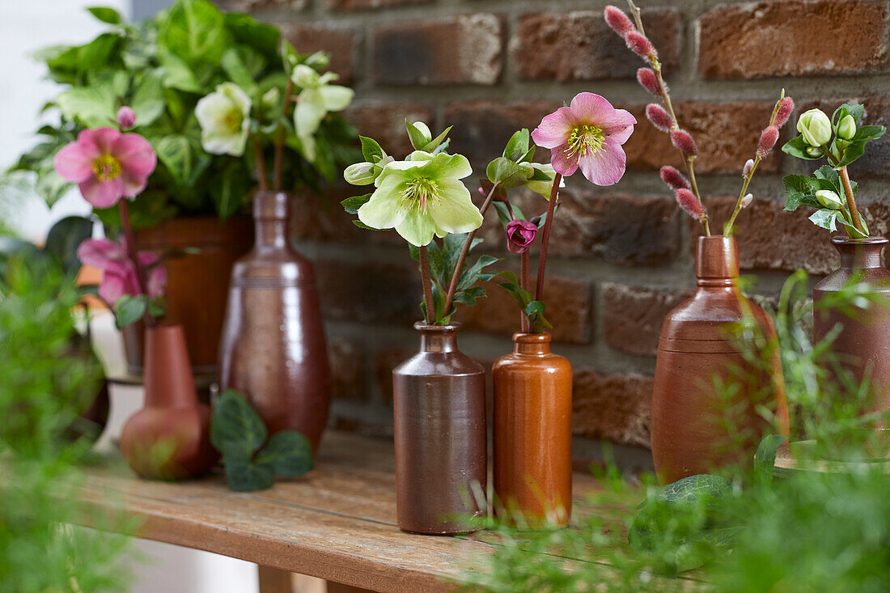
[request] What's the distance to the pink hellebore flower at (x=586, y=138) from the camera position?
[reply] 831 mm or so.
[request] Compute the norm of the vector from the pink hellebore flower at (x=586, y=138) to the white-green hellebore flower at (x=423, y=197).
[reply] I'd say 108 mm.
[request] What is the depth value of the large brown ceramic jug at (x=276, y=328)?
[reply] It's 1007 mm away.
[request] Using depth, how far is the flower stem at (x=546, y=238) from the large brown ceramic jug at (x=276, y=328)?
[reply] They're about 246 mm apart.
[request] Of the white-green hellebore flower at (x=423, y=197) and the red brick at (x=586, y=44), which one is farther from the camera?
[reply] That's the red brick.
[request] From this vantage point, how far off is the flower stem at (x=546, y=238)?
[reply] The flower stem at (x=546, y=238) sits about 866 mm away.
[request] For pixel (x=241, y=300) and pixel (x=406, y=221), how much farther from the camera is the first?
[reply] About 175 mm further away.
